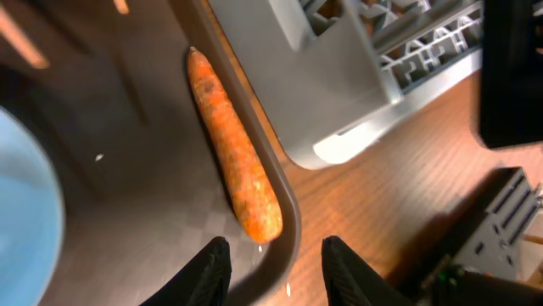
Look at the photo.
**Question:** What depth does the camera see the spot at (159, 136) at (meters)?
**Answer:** Roughly 0.168m from the viewpoint.

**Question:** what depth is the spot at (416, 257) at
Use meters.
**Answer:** 0.253m from the camera.

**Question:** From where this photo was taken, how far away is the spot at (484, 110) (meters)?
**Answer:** 0.075m from the camera.

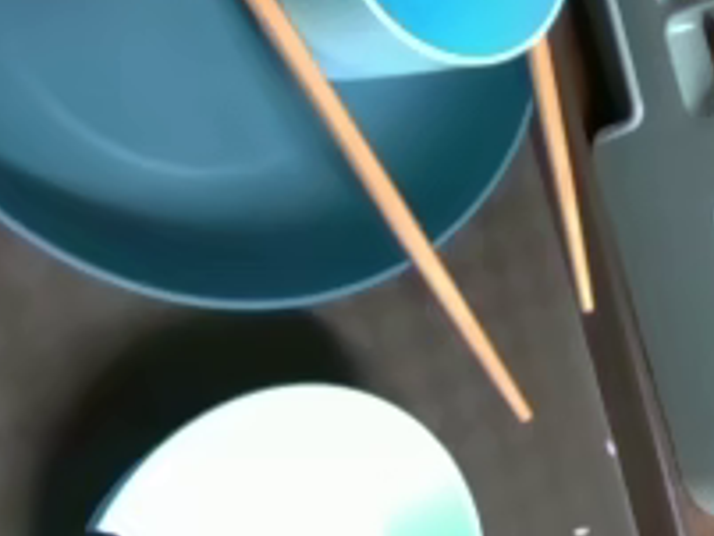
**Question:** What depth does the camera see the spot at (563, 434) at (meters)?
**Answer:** Roughly 0.436m from the viewpoint.

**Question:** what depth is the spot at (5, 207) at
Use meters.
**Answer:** 0.314m from the camera.

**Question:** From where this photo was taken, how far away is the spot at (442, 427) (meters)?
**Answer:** 0.414m from the camera.

